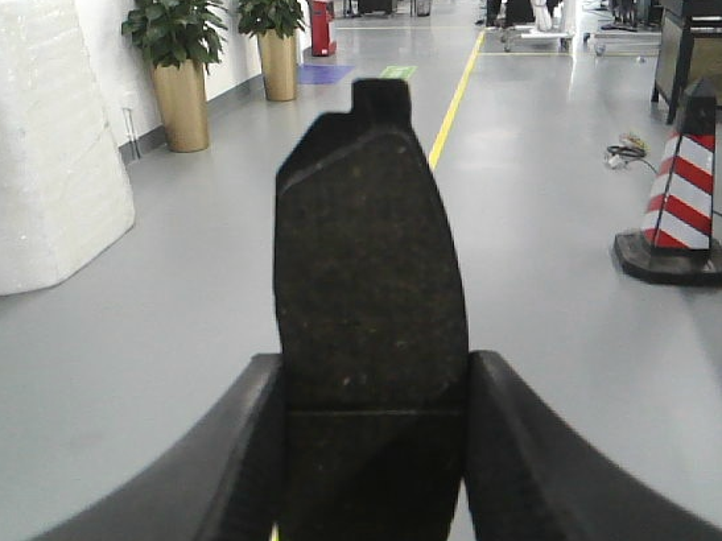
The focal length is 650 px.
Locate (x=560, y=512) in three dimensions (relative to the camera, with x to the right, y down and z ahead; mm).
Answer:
(23, 28, 76)

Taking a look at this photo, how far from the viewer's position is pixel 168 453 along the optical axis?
9.5 cm

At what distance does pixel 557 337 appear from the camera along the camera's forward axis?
2025 mm

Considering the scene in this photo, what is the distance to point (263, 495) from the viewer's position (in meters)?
0.103

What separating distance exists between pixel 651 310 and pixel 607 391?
1.615 ft

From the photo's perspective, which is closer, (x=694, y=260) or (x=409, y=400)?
(x=409, y=400)

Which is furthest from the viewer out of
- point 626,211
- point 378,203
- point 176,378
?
point 626,211

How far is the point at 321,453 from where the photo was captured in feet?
0.405

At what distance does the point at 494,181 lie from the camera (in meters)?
3.261

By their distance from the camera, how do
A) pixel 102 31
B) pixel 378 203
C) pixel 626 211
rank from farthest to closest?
pixel 102 31 > pixel 626 211 > pixel 378 203

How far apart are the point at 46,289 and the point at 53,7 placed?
3.363 ft

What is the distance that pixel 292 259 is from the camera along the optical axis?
0.122 metres

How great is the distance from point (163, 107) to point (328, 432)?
399.1cm

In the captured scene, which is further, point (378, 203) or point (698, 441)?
point (698, 441)

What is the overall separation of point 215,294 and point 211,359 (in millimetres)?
400

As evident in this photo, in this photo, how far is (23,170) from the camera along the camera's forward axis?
7.366ft

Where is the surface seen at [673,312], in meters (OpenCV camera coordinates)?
(1.020, 0.135, 2.127)

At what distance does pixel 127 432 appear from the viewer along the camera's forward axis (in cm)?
171.1

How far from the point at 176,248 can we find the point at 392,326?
8.802ft

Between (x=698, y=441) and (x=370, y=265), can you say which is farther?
(x=698, y=441)

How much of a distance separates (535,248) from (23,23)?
201.0 centimetres

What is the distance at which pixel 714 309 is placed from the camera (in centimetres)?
213.2

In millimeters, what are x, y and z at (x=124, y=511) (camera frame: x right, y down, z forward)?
(-27, 27, 77)
